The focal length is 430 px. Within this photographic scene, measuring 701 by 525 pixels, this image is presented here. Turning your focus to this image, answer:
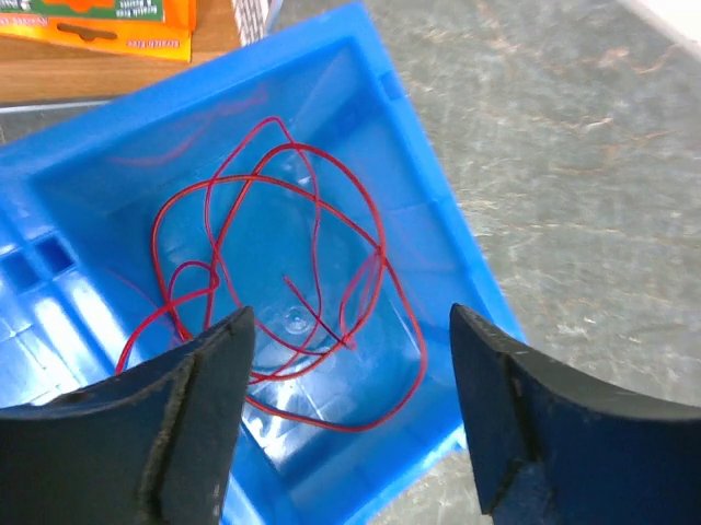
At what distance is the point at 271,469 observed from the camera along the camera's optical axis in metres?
0.26

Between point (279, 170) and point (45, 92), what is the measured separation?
0.13 meters

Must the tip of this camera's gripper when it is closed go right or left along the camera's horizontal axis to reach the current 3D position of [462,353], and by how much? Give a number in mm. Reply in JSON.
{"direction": "right", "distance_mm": 35}

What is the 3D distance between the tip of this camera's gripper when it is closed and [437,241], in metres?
0.08

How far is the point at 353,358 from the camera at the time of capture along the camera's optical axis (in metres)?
0.29

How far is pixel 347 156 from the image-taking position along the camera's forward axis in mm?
237

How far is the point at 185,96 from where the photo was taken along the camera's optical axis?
0.501 feet

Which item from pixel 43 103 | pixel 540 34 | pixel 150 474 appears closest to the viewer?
pixel 150 474

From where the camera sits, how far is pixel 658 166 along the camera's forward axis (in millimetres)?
404

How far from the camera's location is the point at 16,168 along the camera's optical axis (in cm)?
13.5

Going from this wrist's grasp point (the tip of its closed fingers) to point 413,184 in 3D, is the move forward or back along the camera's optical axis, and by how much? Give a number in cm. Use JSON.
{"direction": "forward", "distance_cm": 4.8}

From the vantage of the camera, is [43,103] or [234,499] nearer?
[234,499]

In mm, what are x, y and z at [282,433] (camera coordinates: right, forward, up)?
(-48, 273, -109)

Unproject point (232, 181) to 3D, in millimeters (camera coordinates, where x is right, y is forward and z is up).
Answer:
(-74, 255, 49)

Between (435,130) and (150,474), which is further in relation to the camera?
(435,130)

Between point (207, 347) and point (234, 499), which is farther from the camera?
point (234, 499)

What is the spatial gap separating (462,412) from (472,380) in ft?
0.06

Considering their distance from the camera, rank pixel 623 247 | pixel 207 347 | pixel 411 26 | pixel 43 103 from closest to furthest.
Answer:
1. pixel 207 347
2. pixel 43 103
3. pixel 411 26
4. pixel 623 247

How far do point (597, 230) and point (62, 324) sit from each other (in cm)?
39.1

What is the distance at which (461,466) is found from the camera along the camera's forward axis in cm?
32.6

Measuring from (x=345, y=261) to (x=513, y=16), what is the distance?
9.63 inches

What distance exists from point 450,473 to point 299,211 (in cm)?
22.5

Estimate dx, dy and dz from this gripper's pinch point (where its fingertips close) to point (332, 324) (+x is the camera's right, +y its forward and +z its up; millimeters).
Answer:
(-14, 134, -21)

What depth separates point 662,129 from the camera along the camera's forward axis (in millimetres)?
405

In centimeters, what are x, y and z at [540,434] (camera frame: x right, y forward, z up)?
(3.2, 7.6, -3.0)

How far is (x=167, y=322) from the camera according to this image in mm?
226
